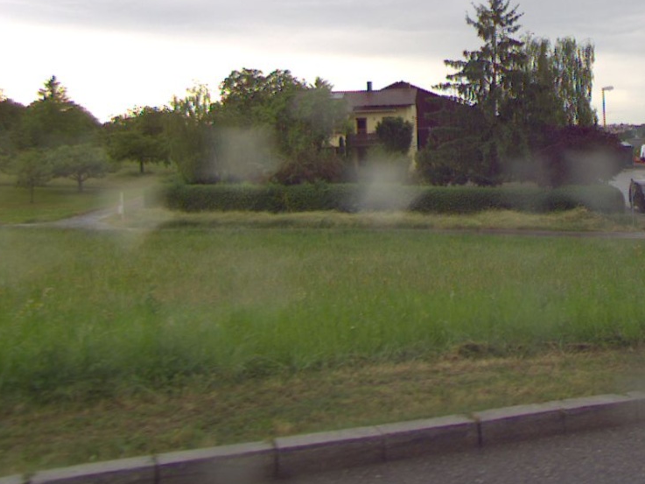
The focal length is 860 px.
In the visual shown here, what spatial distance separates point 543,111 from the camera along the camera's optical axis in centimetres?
5867

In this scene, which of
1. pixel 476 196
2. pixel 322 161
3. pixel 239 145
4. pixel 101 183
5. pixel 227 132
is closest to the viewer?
pixel 476 196

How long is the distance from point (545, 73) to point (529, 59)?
2.19 metres

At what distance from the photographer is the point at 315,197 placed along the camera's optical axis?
56.0 meters

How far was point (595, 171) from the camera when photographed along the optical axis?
2071 inches

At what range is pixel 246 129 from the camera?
74.3 meters

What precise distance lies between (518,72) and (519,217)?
11.1 m

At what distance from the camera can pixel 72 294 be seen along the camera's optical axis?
39.9 ft

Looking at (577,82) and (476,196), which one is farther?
(577,82)

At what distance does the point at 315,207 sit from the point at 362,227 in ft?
38.1

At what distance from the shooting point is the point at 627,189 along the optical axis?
46.1 meters

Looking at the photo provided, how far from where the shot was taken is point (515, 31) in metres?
63.2

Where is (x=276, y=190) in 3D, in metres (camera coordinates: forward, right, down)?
(56.77, -2.80, -3.24)

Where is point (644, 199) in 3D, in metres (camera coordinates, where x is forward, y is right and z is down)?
(54.06, 21.05, -2.57)

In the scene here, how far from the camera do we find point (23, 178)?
73234 mm

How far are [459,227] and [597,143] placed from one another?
15823 mm

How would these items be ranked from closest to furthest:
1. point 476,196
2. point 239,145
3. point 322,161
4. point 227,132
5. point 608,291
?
point 608,291, point 476,196, point 322,161, point 227,132, point 239,145

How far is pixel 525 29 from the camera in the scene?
62.9 metres

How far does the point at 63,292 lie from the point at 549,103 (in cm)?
4840

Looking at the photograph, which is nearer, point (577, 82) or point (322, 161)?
point (322, 161)

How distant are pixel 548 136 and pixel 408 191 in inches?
386

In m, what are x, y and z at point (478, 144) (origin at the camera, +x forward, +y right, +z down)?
(54.70, 10.08, -5.99)

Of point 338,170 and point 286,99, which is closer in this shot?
point 338,170
